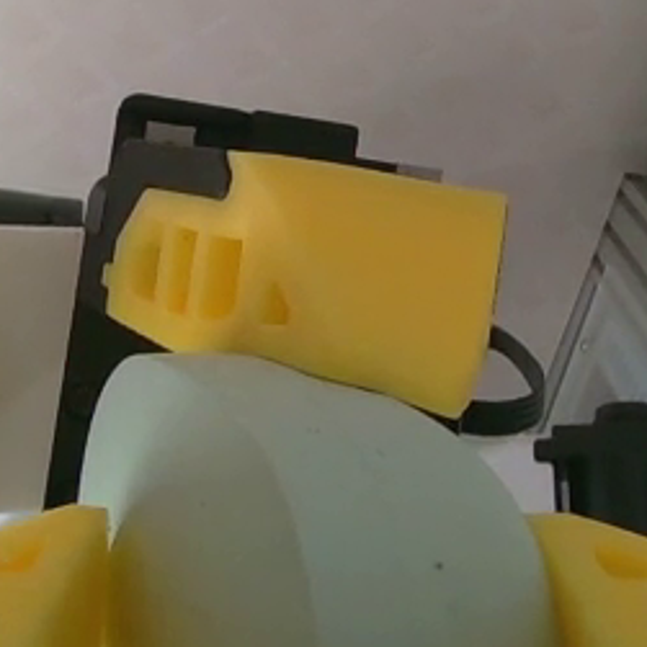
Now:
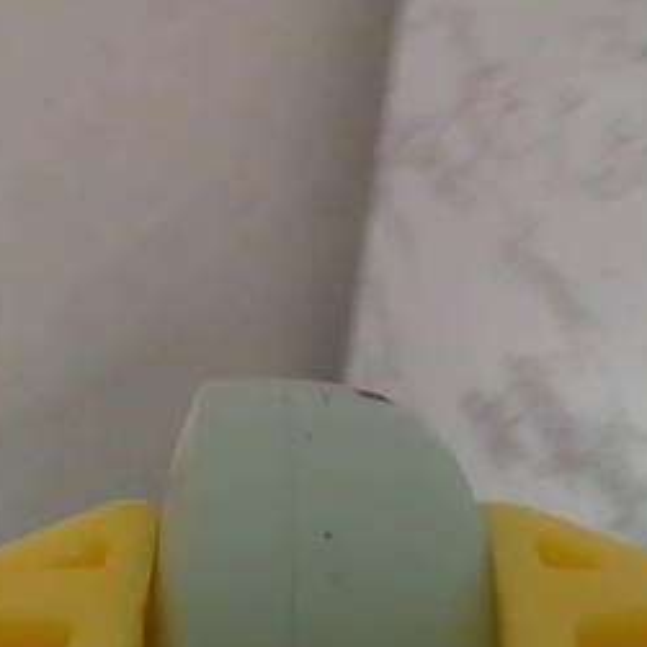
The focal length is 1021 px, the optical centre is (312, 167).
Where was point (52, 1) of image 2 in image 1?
out of view
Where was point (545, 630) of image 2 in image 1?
on the gripper
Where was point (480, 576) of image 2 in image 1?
on the gripper
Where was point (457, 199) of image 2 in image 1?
out of view
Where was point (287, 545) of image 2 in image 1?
moved
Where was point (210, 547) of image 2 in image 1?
moved
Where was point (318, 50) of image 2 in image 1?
out of view
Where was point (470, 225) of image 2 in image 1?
out of view
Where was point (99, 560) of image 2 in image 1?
on the gripper
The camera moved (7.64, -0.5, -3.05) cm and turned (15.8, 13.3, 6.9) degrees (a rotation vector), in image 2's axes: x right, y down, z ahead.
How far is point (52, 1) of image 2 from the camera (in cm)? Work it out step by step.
Match in image 1: out of view, so can't triangulate
Depth ≈ 68.9 cm
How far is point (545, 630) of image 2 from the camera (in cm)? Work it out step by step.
Match in image 1: it moves with the camera, so can't triangulate
Depth ≈ 6.8 cm
